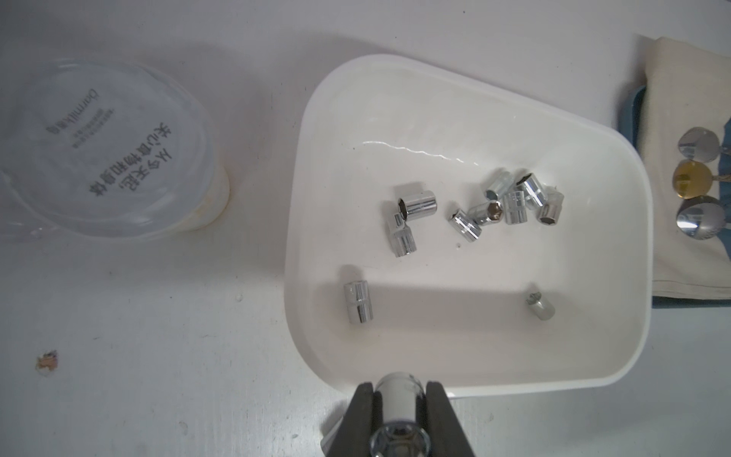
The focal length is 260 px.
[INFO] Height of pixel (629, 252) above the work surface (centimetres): 5.4
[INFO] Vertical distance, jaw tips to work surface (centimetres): 9.9
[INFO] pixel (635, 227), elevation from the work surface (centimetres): 5.8
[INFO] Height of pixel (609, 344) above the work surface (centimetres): 5.0
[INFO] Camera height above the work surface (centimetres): 19.3
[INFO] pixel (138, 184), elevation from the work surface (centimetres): 5.8
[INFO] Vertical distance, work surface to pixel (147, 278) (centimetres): 0.0
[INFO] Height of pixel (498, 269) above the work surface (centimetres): 0.0
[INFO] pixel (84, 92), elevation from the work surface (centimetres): 6.1
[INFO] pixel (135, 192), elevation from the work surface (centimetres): 5.8
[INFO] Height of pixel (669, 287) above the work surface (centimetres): 2.0
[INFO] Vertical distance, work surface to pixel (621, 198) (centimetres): 5.1
